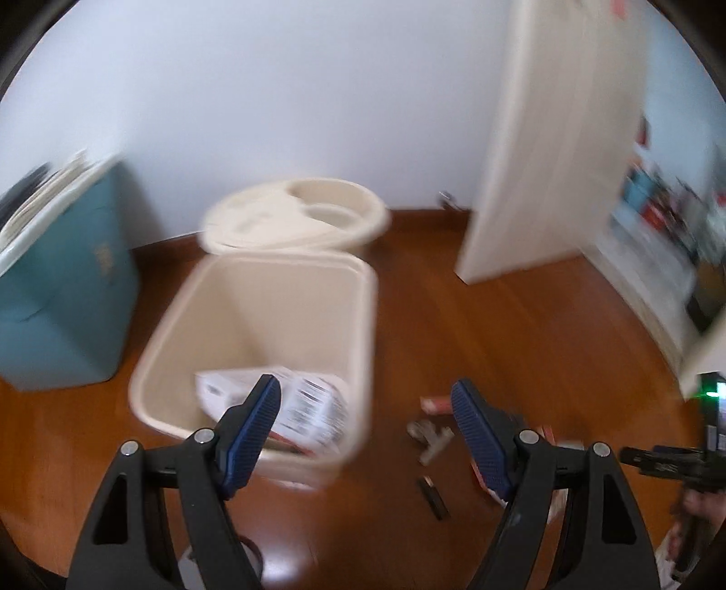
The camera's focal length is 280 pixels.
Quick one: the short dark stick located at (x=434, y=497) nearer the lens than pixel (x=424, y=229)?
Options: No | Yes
Yes
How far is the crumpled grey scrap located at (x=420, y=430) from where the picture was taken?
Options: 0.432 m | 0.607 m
0.432 m
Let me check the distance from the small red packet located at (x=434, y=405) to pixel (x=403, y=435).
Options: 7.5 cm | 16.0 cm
7.5 cm
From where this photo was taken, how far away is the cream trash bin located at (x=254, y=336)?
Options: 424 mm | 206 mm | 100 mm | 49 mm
424 mm
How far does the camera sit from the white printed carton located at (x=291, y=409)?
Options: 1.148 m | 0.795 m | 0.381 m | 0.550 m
0.381 m
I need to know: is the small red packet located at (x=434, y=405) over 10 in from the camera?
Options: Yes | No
Yes
